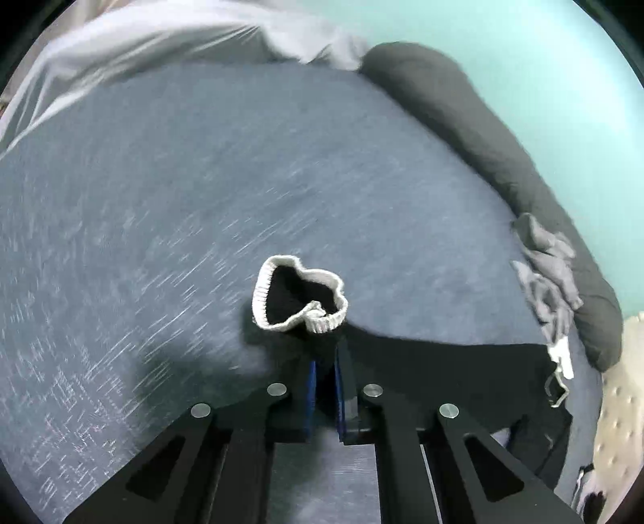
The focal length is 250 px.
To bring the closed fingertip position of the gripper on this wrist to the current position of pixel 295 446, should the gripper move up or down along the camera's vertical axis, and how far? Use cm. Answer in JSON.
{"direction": "down", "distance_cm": 7.9}

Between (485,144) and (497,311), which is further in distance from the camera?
(485,144)

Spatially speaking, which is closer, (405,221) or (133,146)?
(133,146)

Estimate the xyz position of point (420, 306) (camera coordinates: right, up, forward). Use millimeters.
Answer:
(99, -36, 237)

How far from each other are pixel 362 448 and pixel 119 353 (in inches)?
6.97

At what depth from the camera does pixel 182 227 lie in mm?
161

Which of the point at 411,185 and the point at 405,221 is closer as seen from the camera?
the point at 405,221

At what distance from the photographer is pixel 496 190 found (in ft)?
2.054

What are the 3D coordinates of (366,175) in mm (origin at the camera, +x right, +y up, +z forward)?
(58, 127, 306)

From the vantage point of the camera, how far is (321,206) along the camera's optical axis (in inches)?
9.32

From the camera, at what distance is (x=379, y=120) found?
1.454 feet

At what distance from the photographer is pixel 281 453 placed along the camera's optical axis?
124 mm

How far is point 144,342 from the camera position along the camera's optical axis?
0.117 metres

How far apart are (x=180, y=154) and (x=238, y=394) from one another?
8.30 inches

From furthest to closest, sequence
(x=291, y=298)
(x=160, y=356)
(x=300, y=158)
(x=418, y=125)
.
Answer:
(x=418, y=125), (x=300, y=158), (x=291, y=298), (x=160, y=356)

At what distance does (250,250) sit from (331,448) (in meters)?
0.155

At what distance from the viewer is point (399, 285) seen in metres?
0.237

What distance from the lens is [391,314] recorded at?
0.214 meters

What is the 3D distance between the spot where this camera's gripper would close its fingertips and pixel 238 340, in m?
0.057

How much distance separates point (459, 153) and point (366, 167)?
0.527 meters

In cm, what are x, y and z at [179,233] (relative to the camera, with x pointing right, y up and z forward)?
(-10.5, 2.8, 15.8)

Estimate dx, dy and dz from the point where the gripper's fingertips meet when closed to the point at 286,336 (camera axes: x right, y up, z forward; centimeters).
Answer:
(-2.4, -0.9, 2.9)

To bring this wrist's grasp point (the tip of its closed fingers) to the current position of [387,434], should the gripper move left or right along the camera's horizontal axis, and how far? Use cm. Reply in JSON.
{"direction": "right", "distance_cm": 1.8}

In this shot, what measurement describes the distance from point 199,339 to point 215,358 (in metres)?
0.016

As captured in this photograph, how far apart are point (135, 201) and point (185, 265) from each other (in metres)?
0.074

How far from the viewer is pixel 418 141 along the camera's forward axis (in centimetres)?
48.9

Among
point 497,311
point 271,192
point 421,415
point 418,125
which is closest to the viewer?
point 421,415
